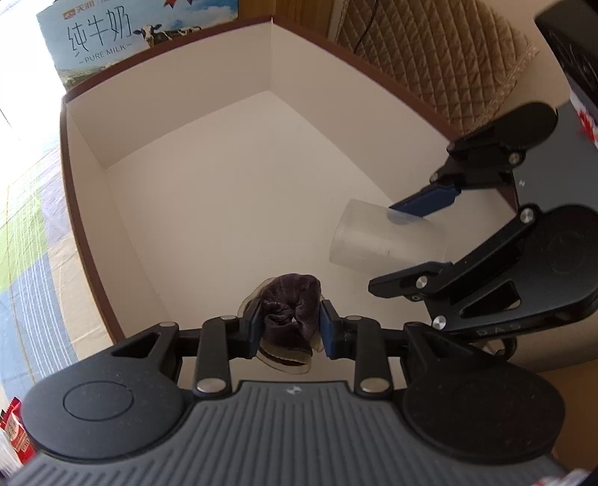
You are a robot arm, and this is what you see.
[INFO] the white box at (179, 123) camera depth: 0.292 metres.
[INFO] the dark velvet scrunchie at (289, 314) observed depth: 0.142 metres.
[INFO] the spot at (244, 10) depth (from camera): 0.432 metres.
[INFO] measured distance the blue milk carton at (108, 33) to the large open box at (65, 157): 0.236 metres.
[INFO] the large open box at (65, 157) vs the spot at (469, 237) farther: The spot at (469, 237).
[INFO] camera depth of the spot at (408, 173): 0.235 metres.
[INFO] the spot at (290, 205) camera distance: 0.264 metres.
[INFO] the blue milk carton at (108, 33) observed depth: 0.220 metres.
